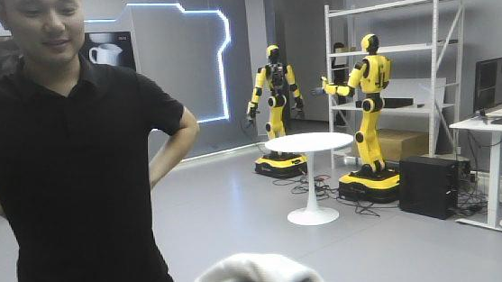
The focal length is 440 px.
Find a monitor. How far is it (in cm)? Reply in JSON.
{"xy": [492, 81], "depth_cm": 324.7}
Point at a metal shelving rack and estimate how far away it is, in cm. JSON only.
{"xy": [326, 51], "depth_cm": 508.6}
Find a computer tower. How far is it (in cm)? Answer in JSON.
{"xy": [429, 185], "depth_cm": 386.4}
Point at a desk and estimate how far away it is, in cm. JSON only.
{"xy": [497, 124], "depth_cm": 316.1}
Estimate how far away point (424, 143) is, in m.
4.819
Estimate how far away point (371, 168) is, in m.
4.403
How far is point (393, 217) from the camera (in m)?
3.925
